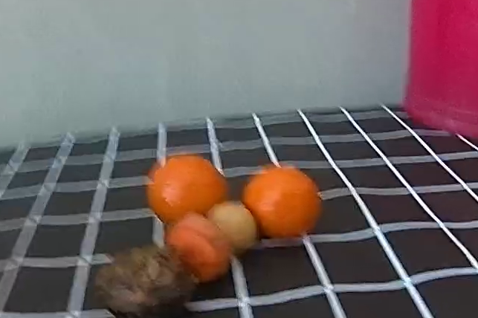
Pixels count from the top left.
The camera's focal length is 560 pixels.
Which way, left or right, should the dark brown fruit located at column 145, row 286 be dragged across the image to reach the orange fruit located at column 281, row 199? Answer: right
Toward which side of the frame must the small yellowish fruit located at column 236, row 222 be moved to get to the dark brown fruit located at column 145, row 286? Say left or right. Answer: left
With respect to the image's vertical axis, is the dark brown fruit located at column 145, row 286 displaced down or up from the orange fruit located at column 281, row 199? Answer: down
